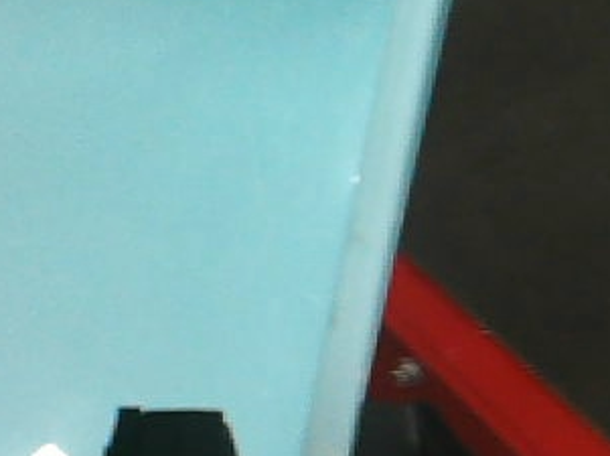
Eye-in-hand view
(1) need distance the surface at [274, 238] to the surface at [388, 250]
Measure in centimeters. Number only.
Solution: 7.2
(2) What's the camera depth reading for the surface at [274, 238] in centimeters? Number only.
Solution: 19.3
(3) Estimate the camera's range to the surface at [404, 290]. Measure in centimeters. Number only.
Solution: 53.7
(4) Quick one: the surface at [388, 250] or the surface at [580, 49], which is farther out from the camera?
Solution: surface at [580, 49]
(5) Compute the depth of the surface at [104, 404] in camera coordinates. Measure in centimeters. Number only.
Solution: 18.3
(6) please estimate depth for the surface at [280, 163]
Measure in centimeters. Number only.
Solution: 19.8
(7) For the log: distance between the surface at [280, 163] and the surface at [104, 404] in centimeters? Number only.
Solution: 5.7
